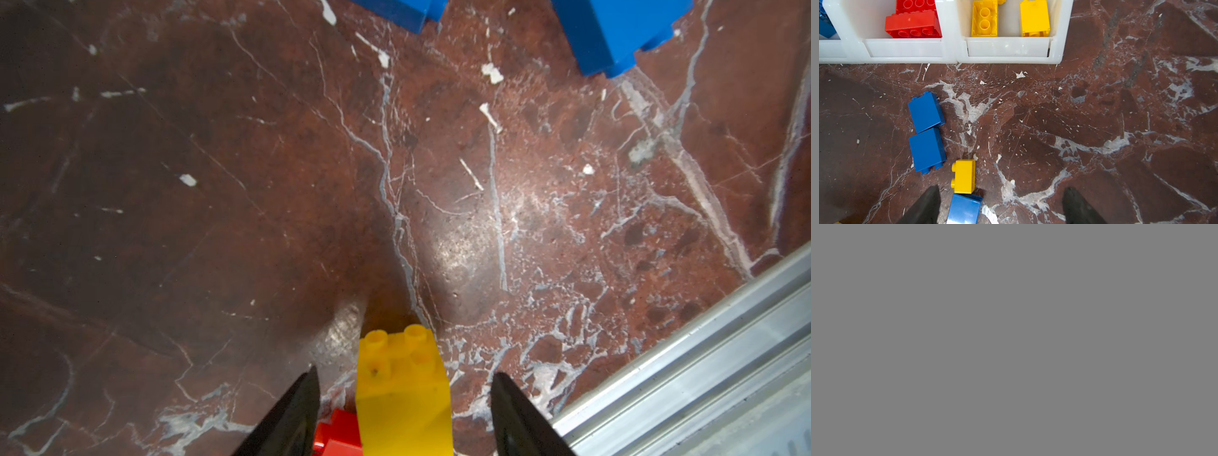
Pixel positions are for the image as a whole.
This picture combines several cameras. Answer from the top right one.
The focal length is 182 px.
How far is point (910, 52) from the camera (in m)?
0.214
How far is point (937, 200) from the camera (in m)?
0.091
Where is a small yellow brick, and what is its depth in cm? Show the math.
Pixel: (963, 176)
Endpoints: (955, 176), (975, 176)
Apparent size = 975 - 955 = 20 px
Actual size ≈ 2.2 cm
Depth = focal length · actual size / apparent size = 182 · 2.2 / 20 = 20.0 cm
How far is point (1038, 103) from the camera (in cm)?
22.6
